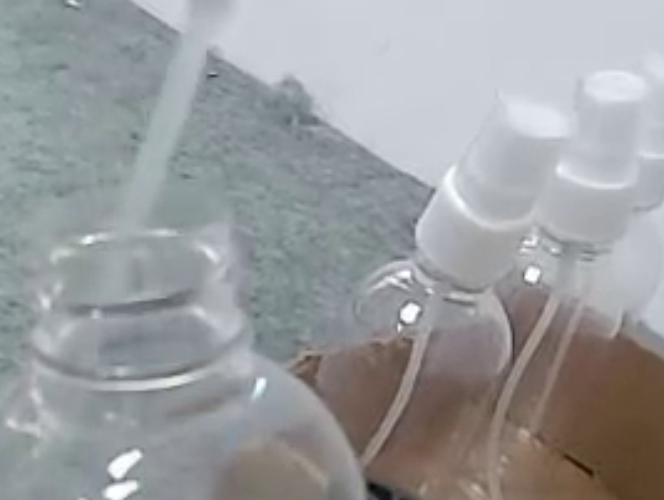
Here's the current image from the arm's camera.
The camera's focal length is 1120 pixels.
distance from the point at (394, 277) to the open bottle seen at (142, 406)	16.5 centimetres
point-to-point distance the point at (152, 90)–the point at (366, 322)	32.9 centimetres
farther from lens, the point at (394, 88) or the open bottle seen at (142, 406)	The point at (394, 88)
straight-line distance the point at (391, 391) to the point at (394, 88)	32.2 centimetres
viewer distance to the point at (386, 347)	26.5 centimetres
foreground pick, the point at (478, 83) vs the point at (366, 322)	The point at (366, 322)
Distance (the point at (386, 347), the point at (478, 83))	29.6 centimetres
measured depth of the point at (394, 277)	26.6 centimetres
